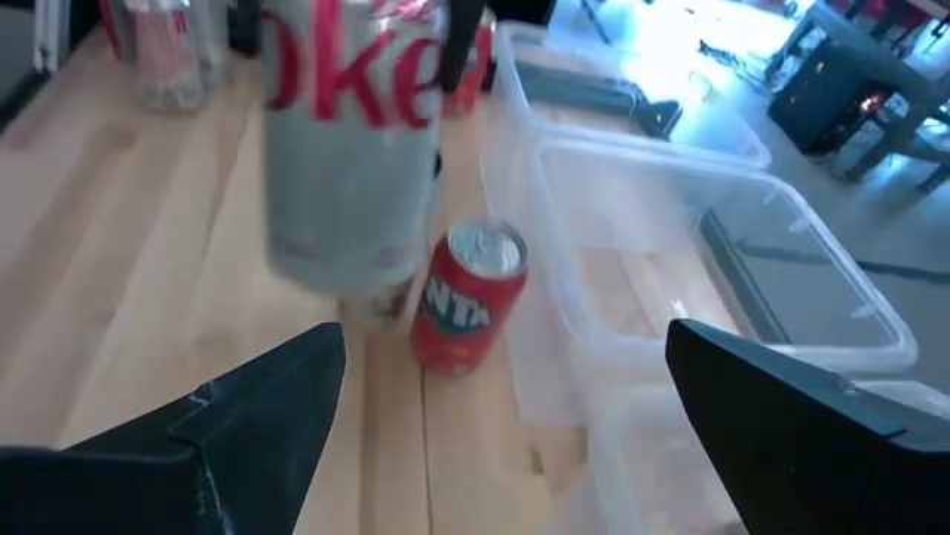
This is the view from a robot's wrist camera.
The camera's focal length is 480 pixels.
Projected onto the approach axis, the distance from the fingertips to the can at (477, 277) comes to 7 in.
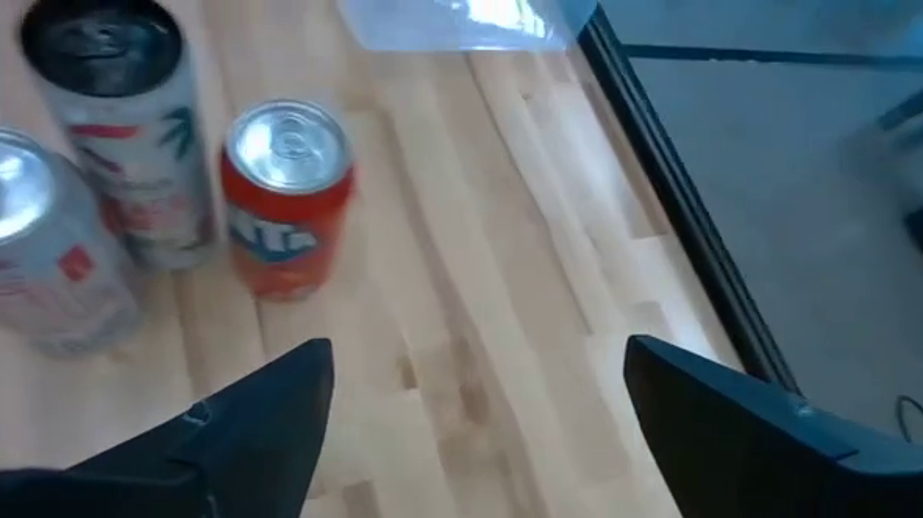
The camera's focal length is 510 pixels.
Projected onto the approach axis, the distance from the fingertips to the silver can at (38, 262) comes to 3 in.
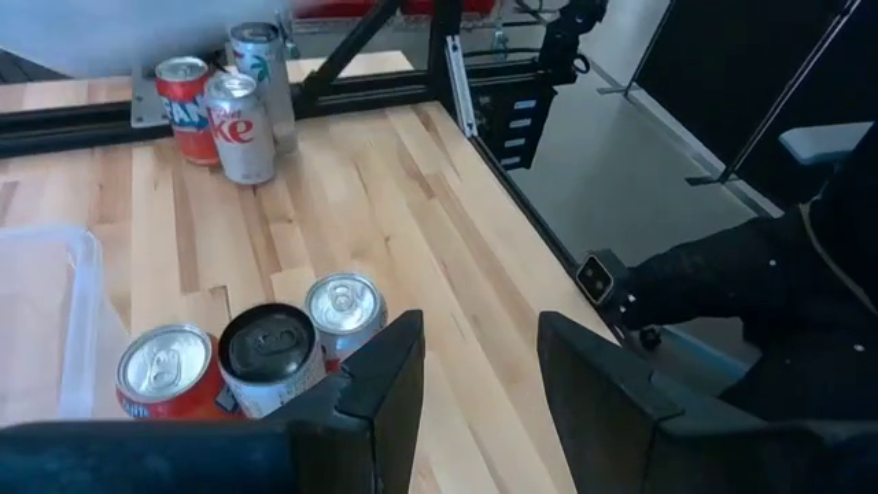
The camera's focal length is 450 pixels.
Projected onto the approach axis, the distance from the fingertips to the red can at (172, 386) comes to 5 in.
